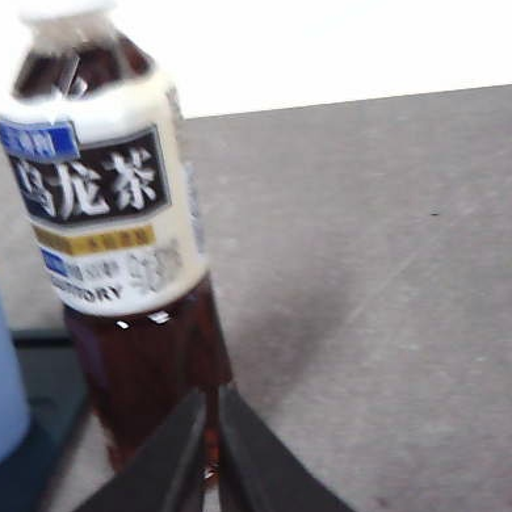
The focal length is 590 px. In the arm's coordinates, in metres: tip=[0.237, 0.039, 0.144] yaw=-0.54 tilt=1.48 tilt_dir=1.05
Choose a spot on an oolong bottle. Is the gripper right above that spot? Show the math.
Oolong bottle: at (122, 229)
Going straight down, the gripper lands: below the picture
Error right in the picture ≈ -0.027 m
Error up in the picture ≈ 0.080 m
Picture right, in the arm's axes = (cos(yaw), sin(yaw)) = (cos(-0.54), sin(-0.54)) = (0.858, -0.514)
Picture up, in the arm's axes = (-sin(yaw), cos(yaw)) = (0.514, 0.858)
Move = error right * picture right + error up * picture up = -0.027 * (0.858, -0.514) + 0.080 * (0.514, 0.858) = (0.018, 0.083) m
New position = tip + move = (0.237, 0.039) + (0.018, 0.083) = (0.255, 0.122) m
Length of the move = sqrt(0.018^2 + 0.083^2) = 0.085 m
Lined up (within 0.02 m)? 0.085 >= 0.02, so no
